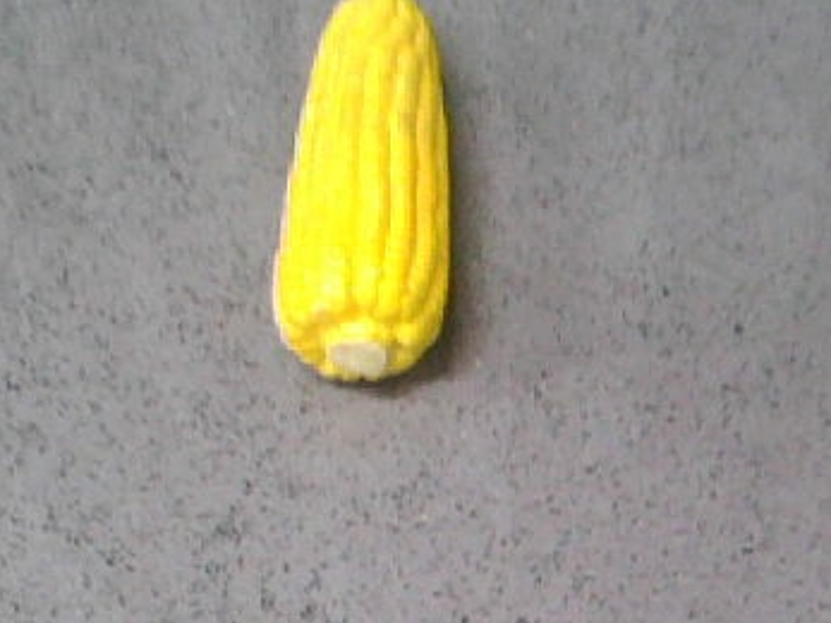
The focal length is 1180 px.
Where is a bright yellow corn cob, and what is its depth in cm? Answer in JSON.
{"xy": [360, 271], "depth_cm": 33.2}
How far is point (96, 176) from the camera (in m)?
0.417
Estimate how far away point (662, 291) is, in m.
0.384
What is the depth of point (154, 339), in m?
0.373
